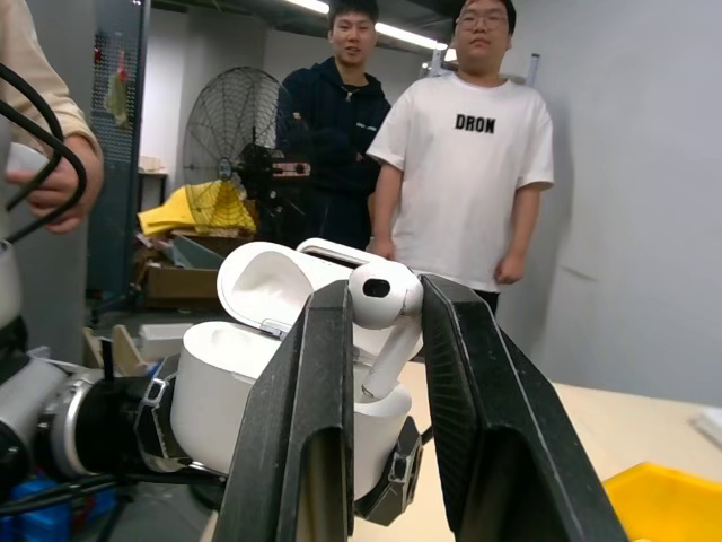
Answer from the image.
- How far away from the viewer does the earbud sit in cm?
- around 9.8 cm
